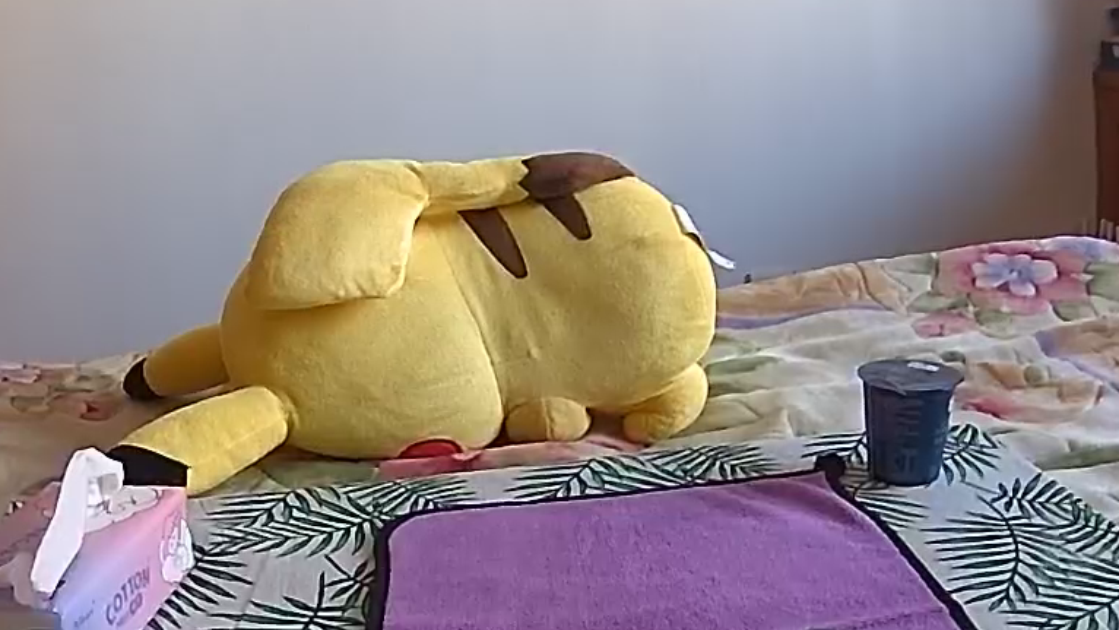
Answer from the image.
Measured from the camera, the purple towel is 51.4 cm away.
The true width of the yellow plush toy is 21.4 cm.
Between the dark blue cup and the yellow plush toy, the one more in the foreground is the dark blue cup.
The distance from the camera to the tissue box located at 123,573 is 51.6 cm.
